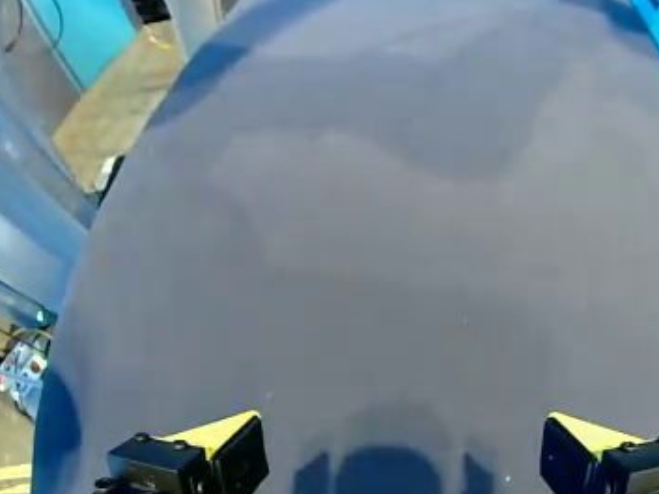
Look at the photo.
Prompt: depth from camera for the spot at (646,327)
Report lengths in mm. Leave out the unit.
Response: 219

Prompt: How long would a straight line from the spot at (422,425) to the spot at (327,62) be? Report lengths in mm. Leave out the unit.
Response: 371

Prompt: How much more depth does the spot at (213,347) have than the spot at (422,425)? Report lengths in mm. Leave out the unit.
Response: 49

